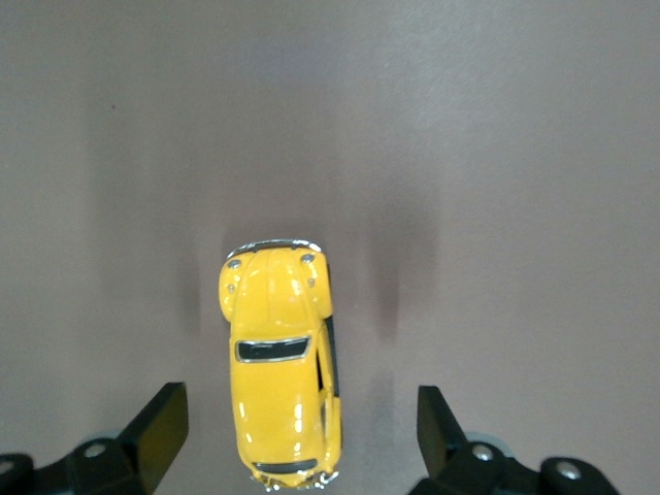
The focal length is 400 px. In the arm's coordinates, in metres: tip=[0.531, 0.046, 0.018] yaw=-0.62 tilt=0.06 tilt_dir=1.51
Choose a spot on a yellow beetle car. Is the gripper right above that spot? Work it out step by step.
Yellow beetle car: at (281, 367)
Spot straight below the gripper: (306, 394)
Error right in the image ≈ -0.009 m
Error up in the image ≈ 0.016 m
Image right, in the arm's axes = (cos(yaw), sin(yaw)) = (cos(-0.62), sin(-0.62)) = (0.814, -0.581)
Image up, in the arm's axes = (-sin(yaw), cos(yaw)) = (0.581, 0.814)
Move = error right × image right + error up × image up = -0.009 × (0.814, -0.581) + 0.016 × (0.581, 0.814) = (0.002, 0.018) m
Goal = tip + move = (0.531, 0.046) + (0.002, 0.018) = (0.533, 0.064) m
Distance to move = √(0.002² + 0.018²) = 0.018 m
Lined up (within 0.02 m)? 0.018 < 0.02, so yes
